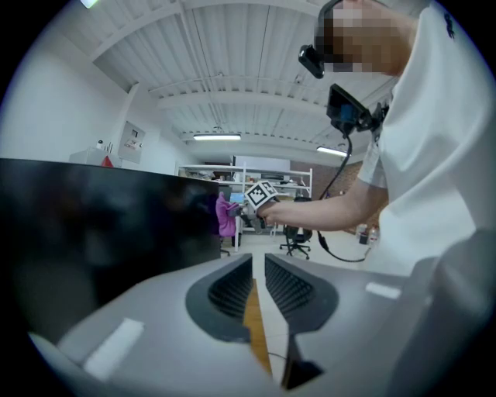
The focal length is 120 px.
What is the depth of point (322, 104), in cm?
147.4
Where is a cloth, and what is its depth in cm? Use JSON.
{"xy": [222, 207], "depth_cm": 41.5}
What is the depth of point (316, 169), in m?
4.537
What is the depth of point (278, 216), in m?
0.360
